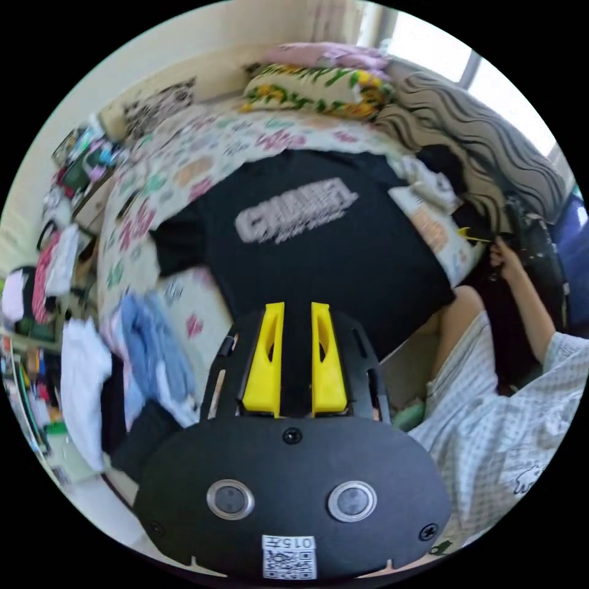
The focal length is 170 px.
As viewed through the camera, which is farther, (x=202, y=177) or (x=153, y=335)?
(x=202, y=177)

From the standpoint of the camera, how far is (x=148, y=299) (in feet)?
1.586

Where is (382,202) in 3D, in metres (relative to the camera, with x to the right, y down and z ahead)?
(0.357, -0.406, 0.594)

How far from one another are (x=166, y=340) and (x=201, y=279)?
0.235m

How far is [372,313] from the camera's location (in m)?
0.517

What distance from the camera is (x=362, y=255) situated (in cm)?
54.6

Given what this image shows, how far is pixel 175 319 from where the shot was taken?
19.35 inches

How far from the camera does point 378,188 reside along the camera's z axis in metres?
0.611

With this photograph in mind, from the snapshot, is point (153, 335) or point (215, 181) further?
point (215, 181)

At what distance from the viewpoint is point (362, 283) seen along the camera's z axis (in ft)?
1.745

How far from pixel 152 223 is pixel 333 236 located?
2.615 feet

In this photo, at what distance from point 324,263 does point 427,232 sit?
506mm

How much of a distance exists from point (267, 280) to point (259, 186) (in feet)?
1.339

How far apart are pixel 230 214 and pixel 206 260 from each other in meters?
0.197

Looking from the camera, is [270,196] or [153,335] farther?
[270,196]

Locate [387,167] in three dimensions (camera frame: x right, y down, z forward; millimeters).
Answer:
(473, -691, 659)

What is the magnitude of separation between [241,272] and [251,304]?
0.355 ft

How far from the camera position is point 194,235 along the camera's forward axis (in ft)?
1.807

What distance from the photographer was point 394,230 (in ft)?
1.868

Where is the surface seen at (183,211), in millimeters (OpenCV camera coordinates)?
(-477, -375, 577)

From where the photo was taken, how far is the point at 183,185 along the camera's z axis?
2.058 feet
